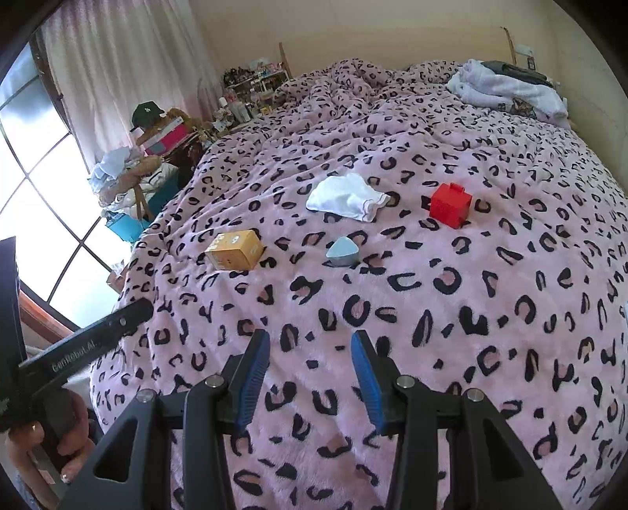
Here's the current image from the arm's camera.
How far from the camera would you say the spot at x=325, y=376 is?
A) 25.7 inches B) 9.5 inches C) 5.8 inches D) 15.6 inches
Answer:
B) 9.5 inches
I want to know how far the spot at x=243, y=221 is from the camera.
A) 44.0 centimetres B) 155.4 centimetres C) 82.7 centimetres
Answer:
A) 44.0 centimetres
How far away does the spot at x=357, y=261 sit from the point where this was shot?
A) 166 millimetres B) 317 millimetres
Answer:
B) 317 millimetres
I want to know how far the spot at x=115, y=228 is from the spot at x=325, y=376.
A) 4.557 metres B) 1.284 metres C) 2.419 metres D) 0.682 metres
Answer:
B) 1.284 metres
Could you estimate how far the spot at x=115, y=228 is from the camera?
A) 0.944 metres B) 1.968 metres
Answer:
A) 0.944 metres
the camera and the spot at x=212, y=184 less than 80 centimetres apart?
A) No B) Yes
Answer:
B) Yes
